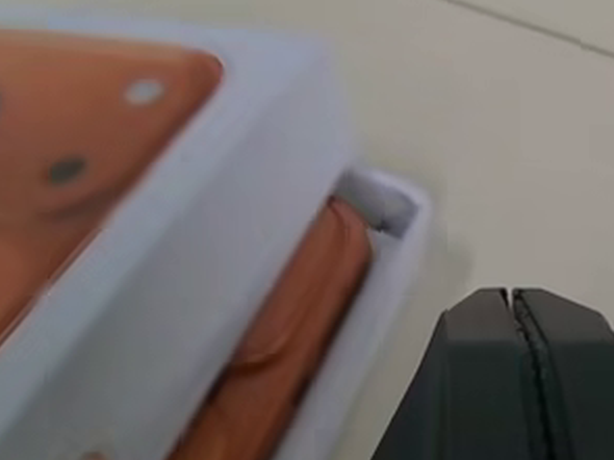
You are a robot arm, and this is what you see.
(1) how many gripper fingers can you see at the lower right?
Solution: there are two gripper fingers.
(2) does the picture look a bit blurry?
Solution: yes, it looks pretty blurry.
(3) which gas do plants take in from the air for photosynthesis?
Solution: carbon dioxide
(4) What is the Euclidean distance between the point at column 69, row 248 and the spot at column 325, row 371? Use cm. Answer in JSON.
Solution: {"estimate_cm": 5.1}
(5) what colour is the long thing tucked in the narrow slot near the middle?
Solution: it's an orange-brown colour.
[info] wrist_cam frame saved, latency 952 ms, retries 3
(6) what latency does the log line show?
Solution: the latency was 952 ms.
